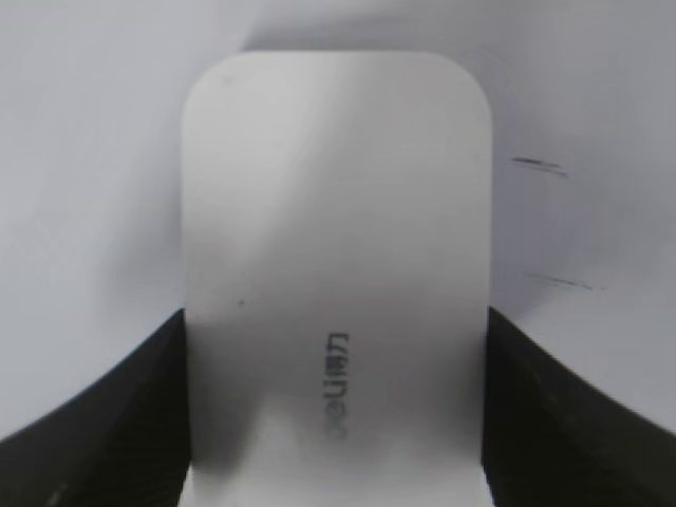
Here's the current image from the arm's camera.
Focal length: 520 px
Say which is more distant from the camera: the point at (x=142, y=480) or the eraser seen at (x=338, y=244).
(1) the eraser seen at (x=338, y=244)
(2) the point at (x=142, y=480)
1
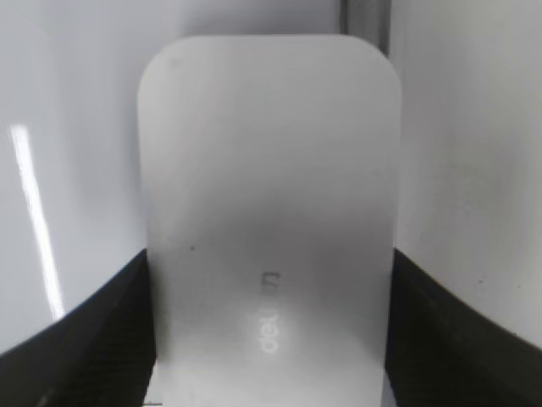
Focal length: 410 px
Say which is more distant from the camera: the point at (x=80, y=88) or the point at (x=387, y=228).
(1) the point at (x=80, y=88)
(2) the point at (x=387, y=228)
1
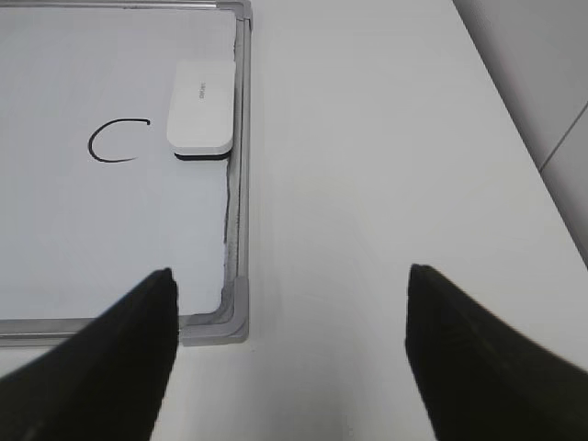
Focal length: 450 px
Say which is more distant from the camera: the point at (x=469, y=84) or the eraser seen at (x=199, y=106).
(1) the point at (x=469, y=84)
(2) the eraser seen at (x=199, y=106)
1
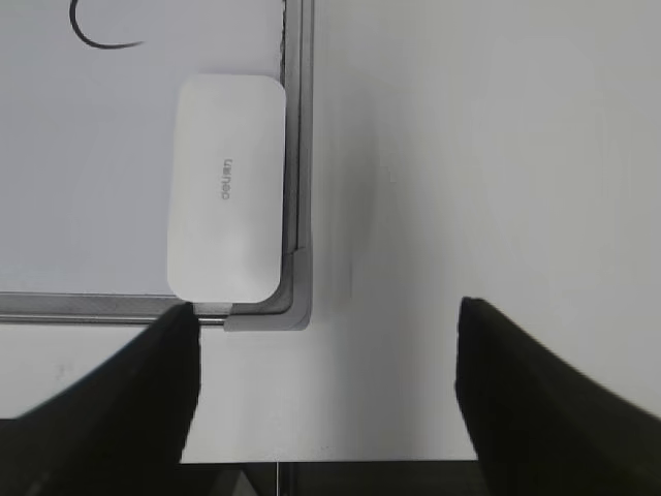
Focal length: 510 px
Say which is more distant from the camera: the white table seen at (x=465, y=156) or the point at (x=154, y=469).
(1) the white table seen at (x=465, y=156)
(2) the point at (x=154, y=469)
1
